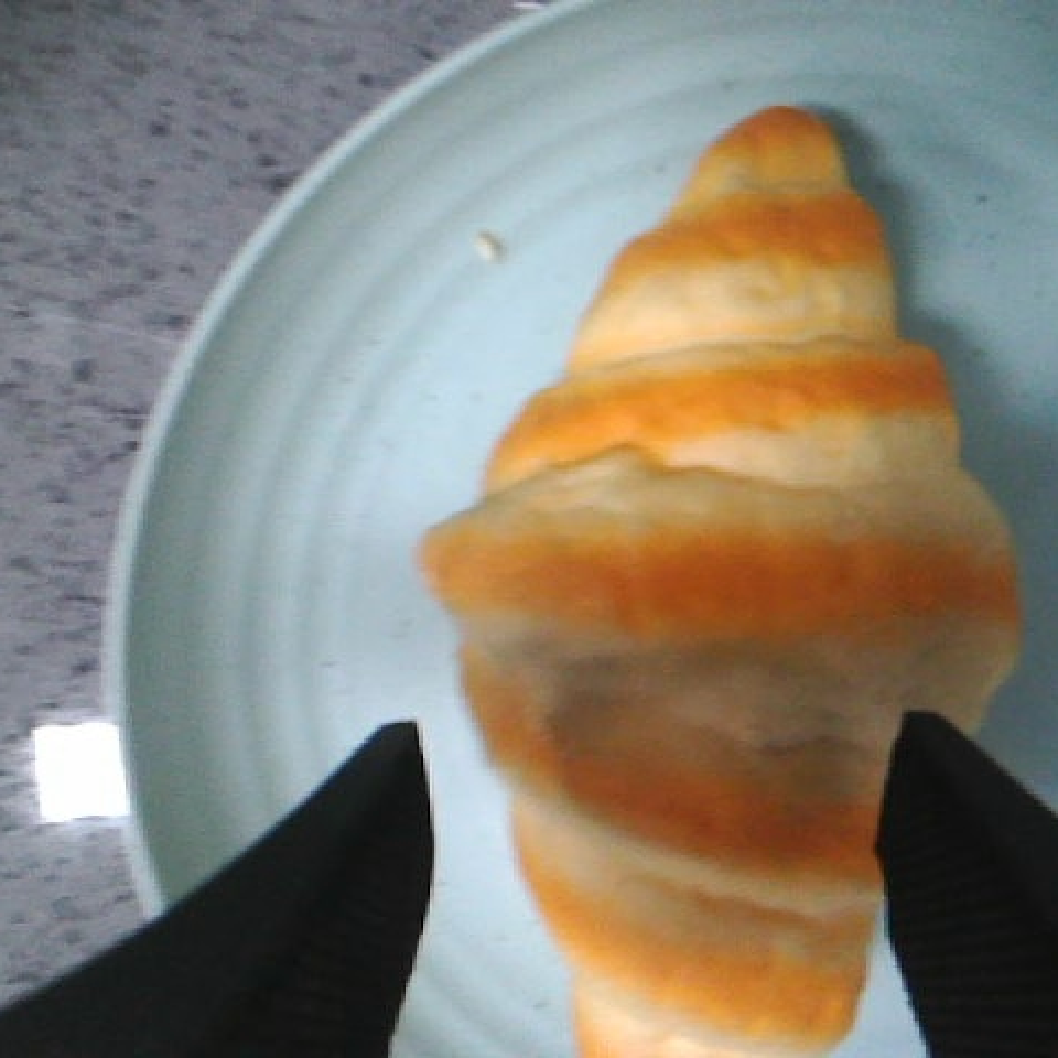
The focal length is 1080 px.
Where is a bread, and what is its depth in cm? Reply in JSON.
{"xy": [730, 556], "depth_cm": 13.0}
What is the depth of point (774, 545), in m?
0.131
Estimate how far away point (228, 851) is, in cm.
16.7
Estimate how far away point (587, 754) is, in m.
0.135
